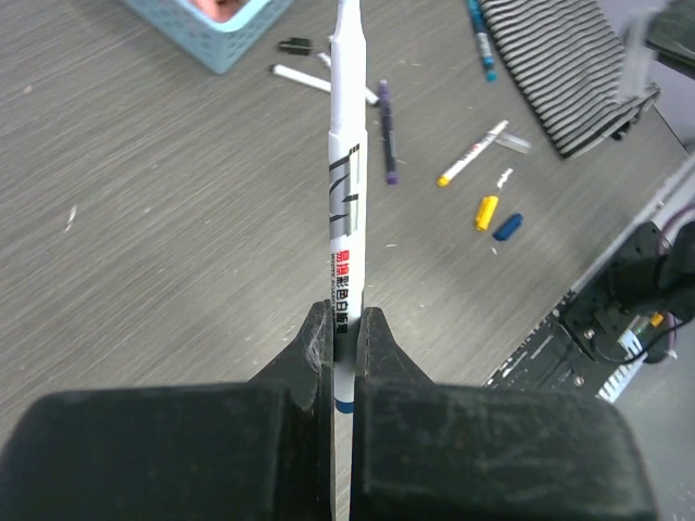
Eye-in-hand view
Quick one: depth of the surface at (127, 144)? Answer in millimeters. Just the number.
386
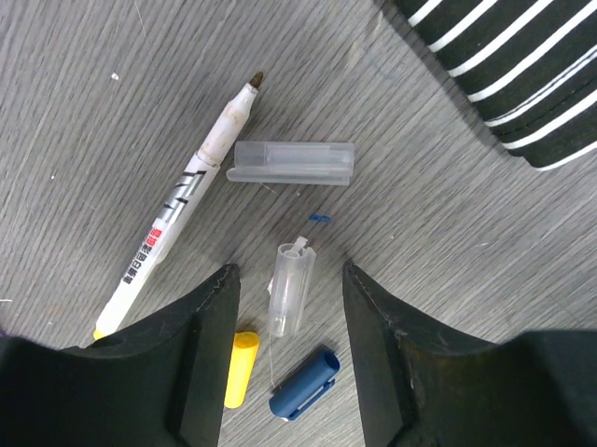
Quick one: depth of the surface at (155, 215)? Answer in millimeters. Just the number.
142
